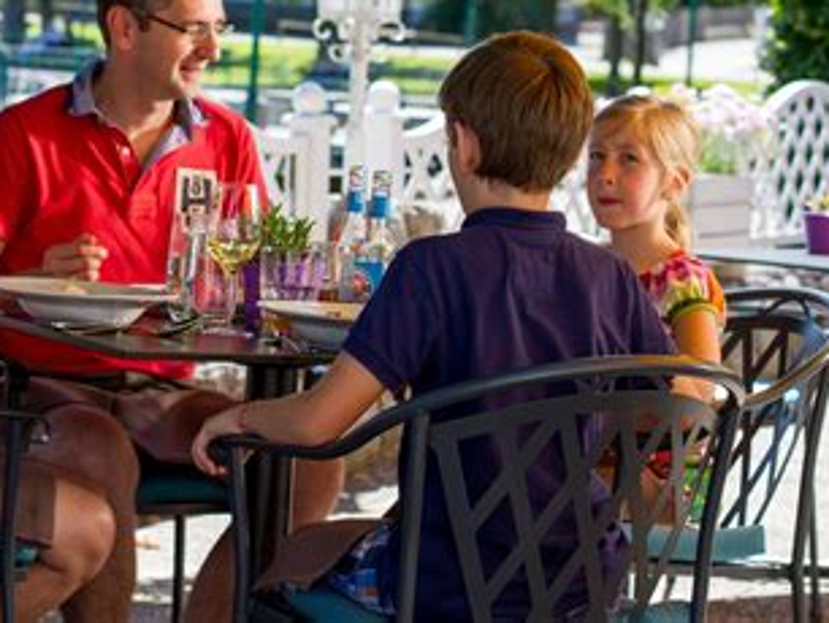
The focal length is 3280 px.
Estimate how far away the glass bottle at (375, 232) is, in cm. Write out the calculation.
Opposite edges: (390, 176), (367, 293)
True size: about 21.5 cm
Size in pixels = sqrt((390 - 367)^2 + (293 - 176)^2) = 119 px
Depth = focal length * true size / size in pixels = 3280 * 21.5 / 119 = 592.6 cm
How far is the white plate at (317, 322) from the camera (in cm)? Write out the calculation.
Opposite edges: (260, 306), (362, 310)
True size: about 16.4 cm
Size in pixels = sqrt((362 - 260)^2 + (310 - 306)^2) = 102 px
Depth = focal length * true size / size in pixels = 3280 * 16.4 / 102 = 527.4 cm
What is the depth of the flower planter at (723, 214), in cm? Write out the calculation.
Opposite edges: (719, 174), (719, 245)
True size: about 30.3 cm
Size in pixels = 245 - 174 = 71 px
Depth = focal length * true size / size in pixels = 3280 * 30.3 / 71 = 1399.8 cm
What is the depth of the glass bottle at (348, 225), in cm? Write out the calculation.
Opposite edges: (352, 166), (345, 301)
True size: about 24.3 cm
Size in pixels = sqrt((352 - 345)^2 + (301 - 166)^2) = 135 px
Depth = focal length * true size / size in pixels = 3280 * 24.3 / 135 = 590.4 cm
